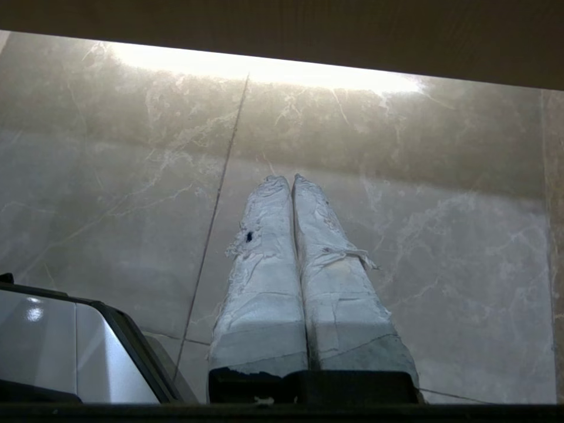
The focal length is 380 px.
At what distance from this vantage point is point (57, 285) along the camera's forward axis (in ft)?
1.951

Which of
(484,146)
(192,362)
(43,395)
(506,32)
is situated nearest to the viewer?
(43,395)

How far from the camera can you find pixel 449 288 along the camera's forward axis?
0.596 m

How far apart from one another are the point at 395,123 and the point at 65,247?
24.27 inches

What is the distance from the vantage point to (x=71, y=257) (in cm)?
60.8

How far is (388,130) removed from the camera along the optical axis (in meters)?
0.695

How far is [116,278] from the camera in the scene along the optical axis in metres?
0.595

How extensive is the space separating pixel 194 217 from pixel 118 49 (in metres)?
0.413

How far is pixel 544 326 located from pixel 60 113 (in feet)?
2.985

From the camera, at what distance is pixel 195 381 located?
1.800 feet

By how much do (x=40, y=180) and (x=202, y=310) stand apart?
0.390m

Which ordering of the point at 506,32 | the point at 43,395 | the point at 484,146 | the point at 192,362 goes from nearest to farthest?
the point at 43,395, the point at 506,32, the point at 192,362, the point at 484,146

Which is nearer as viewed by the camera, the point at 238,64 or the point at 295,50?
the point at 295,50

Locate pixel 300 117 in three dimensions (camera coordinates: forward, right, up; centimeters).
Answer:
(69.0, 3.2, 17.0)

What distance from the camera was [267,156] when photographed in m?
0.665

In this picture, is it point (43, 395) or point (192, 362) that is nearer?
point (43, 395)

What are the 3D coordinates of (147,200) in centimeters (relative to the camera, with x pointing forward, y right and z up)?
(64.0, -23.4, 1.9)

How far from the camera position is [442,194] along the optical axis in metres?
0.654

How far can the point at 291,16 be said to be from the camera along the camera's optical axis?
472 millimetres

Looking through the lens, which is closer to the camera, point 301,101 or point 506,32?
point 506,32

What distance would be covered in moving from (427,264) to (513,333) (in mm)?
153

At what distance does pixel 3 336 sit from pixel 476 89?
2.748 ft

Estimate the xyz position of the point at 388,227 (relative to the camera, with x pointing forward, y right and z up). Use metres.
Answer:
(0.630, 0.173, -0.026)
